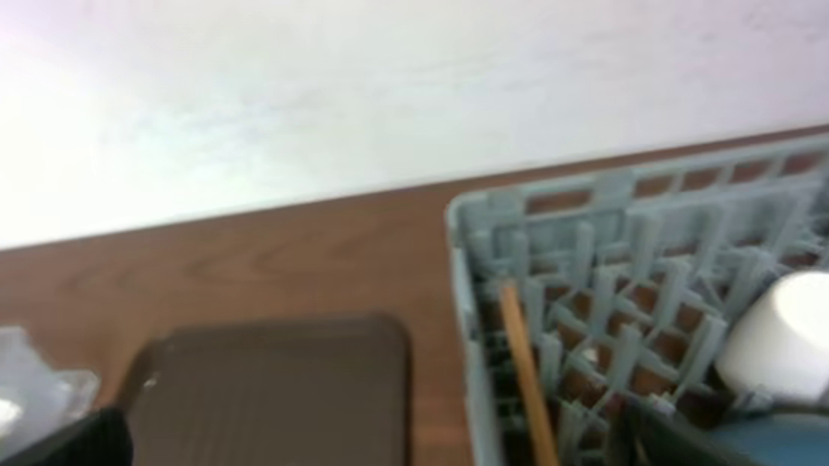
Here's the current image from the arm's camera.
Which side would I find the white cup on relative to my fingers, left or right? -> Right.
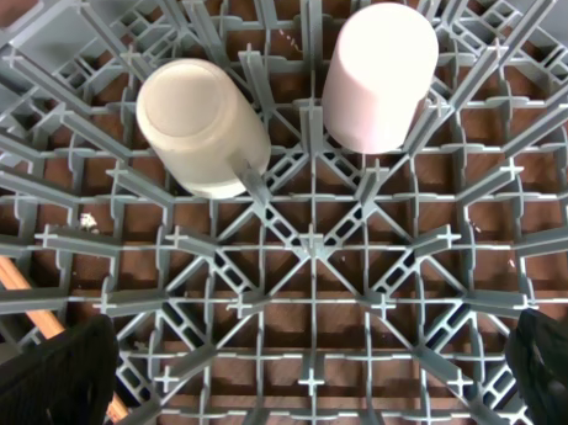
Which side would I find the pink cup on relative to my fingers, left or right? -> Right.
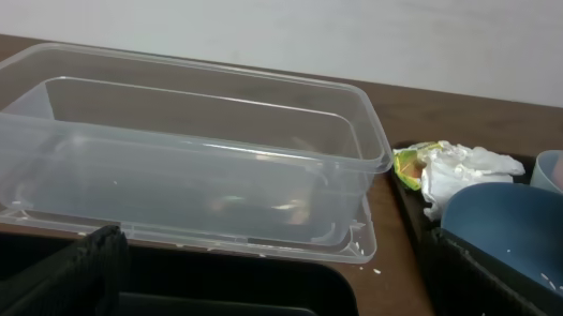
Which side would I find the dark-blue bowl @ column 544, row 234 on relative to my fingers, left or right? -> Right.
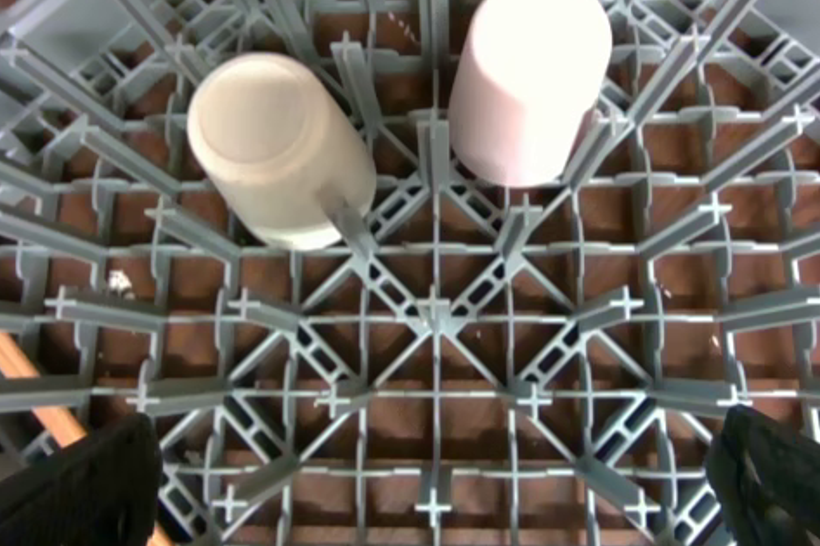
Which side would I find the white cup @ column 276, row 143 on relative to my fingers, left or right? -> Left.
